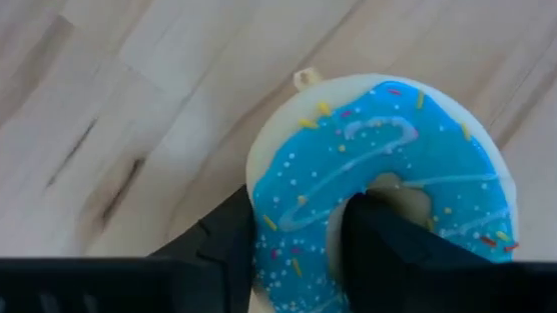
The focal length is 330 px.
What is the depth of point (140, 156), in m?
0.11
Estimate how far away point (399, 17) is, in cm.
10.7
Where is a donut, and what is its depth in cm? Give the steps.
Location: (369, 125)
Edge pixels: (251, 199), (511, 179)
Apparent size = √((511 − 251)² + (199 − 179)²) = 261 px
Real size ≈ 6.9 cm
Distance = focal length × real size / apparent size = 330 × 6.9 / 261 = 8.7 cm
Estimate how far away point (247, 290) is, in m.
0.08
